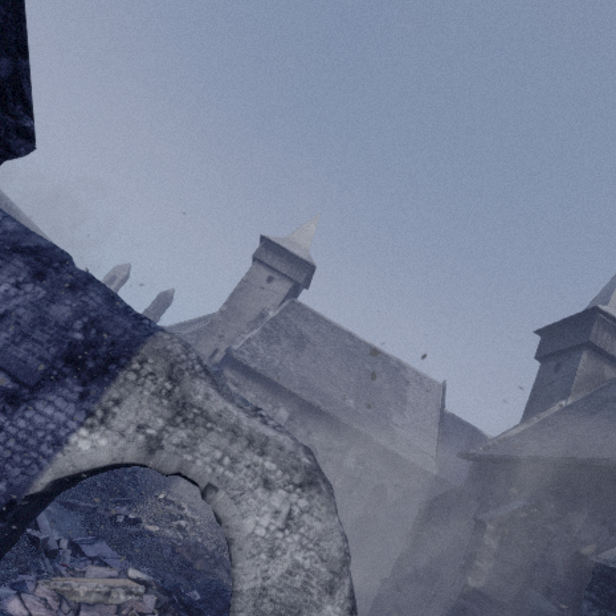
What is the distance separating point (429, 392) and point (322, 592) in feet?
81.3

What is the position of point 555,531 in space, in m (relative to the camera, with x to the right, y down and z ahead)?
(6.08, 5.42, 10.20)

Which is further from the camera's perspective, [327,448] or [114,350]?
[327,448]

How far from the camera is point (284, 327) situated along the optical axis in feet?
90.9

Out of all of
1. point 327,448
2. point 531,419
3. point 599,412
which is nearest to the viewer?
point 599,412

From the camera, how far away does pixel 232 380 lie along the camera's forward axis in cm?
2415

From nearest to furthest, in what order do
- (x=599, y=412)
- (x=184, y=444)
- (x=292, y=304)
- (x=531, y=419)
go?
(x=184, y=444) → (x=599, y=412) → (x=531, y=419) → (x=292, y=304)

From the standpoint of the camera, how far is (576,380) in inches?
664

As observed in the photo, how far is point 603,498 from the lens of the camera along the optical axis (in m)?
9.27

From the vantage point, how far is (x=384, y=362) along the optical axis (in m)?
29.0

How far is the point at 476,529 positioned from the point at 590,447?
373 cm

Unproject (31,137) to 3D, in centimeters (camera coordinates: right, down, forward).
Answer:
(-257, -163, 415)

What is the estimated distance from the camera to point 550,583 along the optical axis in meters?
9.59

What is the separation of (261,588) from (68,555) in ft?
22.3

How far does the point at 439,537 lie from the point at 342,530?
11.8 m

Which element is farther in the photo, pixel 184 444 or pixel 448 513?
pixel 448 513

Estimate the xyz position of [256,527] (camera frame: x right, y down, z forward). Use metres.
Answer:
(-0.57, 2.58, 5.30)

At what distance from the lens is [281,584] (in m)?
5.09

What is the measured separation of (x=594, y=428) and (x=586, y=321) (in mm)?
7705

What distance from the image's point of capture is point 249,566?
5149mm

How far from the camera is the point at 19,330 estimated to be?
6075mm

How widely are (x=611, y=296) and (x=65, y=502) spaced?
22828 mm

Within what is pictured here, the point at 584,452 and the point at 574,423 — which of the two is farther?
the point at 574,423
